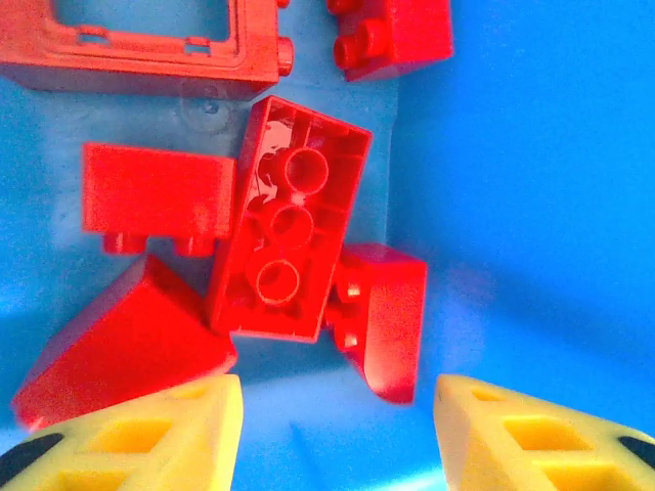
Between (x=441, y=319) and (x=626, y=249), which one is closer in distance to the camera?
(x=626, y=249)

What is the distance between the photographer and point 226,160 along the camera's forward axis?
9.2 centimetres

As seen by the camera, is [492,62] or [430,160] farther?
[430,160]

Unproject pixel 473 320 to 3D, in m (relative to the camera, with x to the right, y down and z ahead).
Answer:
(0.040, 0.021, 0.114)

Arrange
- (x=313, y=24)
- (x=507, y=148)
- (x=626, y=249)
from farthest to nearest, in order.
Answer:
(x=313, y=24) > (x=507, y=148) > (x=626, y=249)

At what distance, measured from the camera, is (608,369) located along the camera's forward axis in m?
0.083

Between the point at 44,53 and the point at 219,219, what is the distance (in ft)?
0.152

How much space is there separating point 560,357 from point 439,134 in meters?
0.069

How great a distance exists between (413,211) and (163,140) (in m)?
0.080

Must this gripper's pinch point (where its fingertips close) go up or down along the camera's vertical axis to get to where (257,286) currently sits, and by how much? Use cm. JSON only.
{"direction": "up", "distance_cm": 2.4}

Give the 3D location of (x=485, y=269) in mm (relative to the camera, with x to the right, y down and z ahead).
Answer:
(42, 6, 110)

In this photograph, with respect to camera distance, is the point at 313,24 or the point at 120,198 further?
the point at 313,24

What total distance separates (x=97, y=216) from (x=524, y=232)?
98mm

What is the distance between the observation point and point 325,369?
0.484ft

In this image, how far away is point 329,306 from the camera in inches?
4.89

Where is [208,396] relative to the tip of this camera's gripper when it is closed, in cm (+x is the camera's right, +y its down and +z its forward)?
(-2.5, -0.6, -1.5)

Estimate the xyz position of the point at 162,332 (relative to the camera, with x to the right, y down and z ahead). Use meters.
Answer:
(-0.041, 0.021, 0.097)

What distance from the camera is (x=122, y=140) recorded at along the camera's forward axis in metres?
0.111

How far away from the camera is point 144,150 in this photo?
85 mm

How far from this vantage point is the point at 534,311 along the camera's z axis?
0.097m

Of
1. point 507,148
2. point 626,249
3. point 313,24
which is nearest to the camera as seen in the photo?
point 626,249

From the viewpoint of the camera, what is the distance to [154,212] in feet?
0.292

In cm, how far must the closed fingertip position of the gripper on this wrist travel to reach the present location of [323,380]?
5.3

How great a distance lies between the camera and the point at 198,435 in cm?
6.7

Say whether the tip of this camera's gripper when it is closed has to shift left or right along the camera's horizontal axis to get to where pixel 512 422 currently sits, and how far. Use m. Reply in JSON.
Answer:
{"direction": "right", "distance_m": 0.030}

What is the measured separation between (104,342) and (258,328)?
0.037 metres

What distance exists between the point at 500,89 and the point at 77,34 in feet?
0.316
